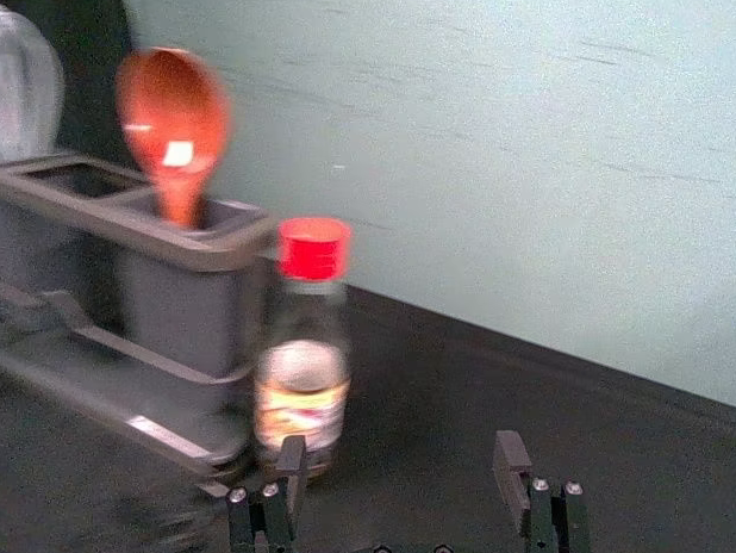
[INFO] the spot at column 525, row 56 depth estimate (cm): 64
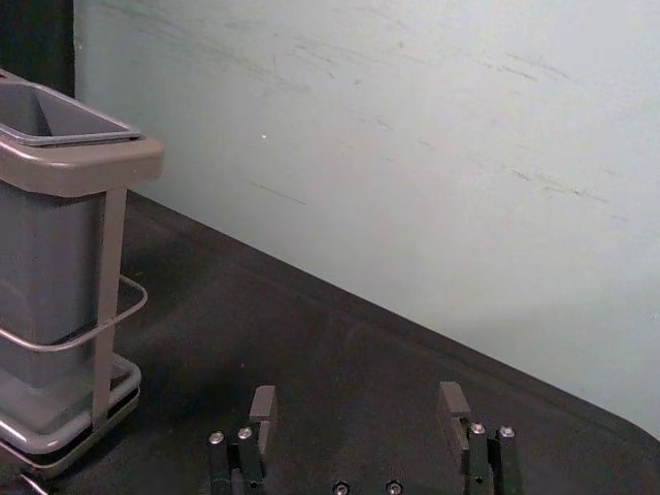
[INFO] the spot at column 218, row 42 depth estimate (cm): 68
